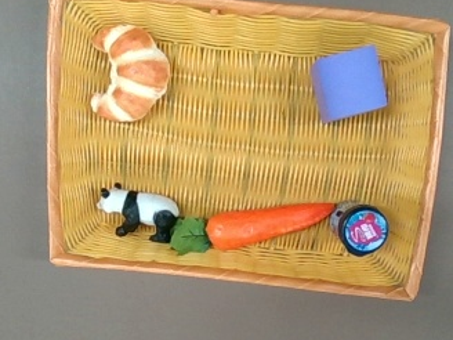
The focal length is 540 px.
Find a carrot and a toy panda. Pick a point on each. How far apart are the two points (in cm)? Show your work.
Carrot: pixel (246, 227), depth: about 59.1 cm
Toy panda: pixel (156, 210), depth: about 58.8 cm
Offset in the image plane: about 10.0 cm
Depth offset = 59.1 - 58.8 = 0.3 cm
Total distance = sqrt(offset in the image plane^2 + depth offset^2) = sqrt(10.0^2 + 0.3^2) = 10.0 cm
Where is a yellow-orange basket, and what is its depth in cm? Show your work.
Location: (236, 137)
Opposite edges: (47, 121), (438, 161)
Span in pixels = sqrt((438 - 47)^2 + (161 - 121)^2) = 393 px
Real span: about 40.1 cm
Depth = focal length * real span / span in pixels = 540 * 40.1 / 393 = 55.1 cm
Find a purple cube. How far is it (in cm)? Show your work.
Location: (347, 79)
Opposite edges: (315, 92), (382, 75)
Span in pixels = sqrt((382 - 315)^2 + (92 - 75)^2) = 69 px
Real span: about 6.7 cm
Depth = focal length * real span / span in pixels = 540 * 6.7 / 69 = 52.4 cm
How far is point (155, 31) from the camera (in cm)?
57.0
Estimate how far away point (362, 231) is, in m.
0.528
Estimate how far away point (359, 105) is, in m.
0.529
